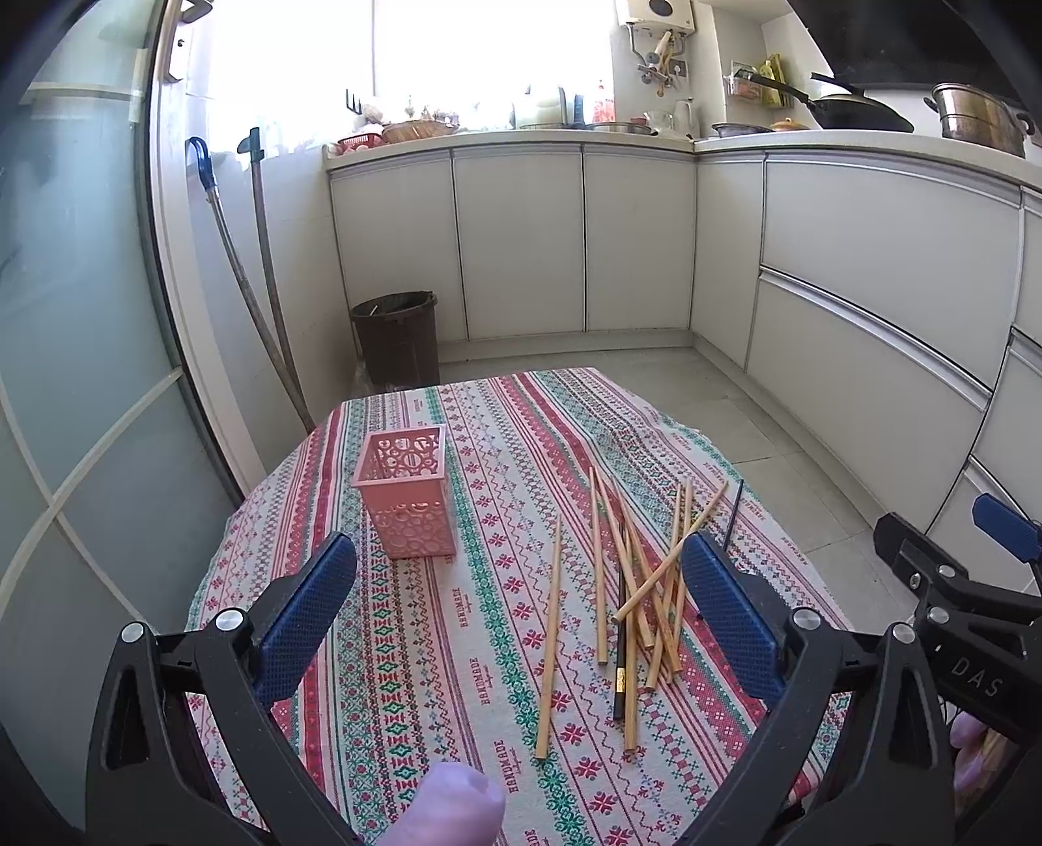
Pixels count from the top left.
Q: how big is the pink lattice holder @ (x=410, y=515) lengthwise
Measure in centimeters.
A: 12.1 centimeters
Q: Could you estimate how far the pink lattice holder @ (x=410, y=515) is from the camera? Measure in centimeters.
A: 32.8 centimeters
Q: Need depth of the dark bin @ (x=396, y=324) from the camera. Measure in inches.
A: 39.6 inches
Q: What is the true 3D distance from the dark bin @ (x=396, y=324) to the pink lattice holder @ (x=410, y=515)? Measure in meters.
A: 0.796 meters
